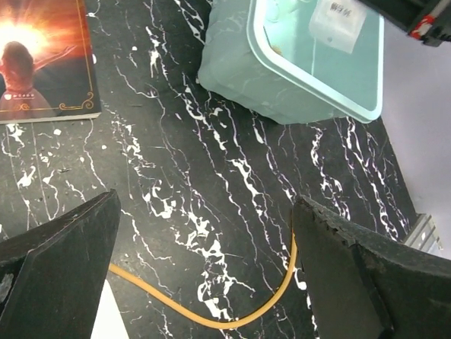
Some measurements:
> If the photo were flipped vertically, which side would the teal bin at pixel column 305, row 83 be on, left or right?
Right.
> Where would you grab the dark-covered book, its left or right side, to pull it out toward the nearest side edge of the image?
Left.
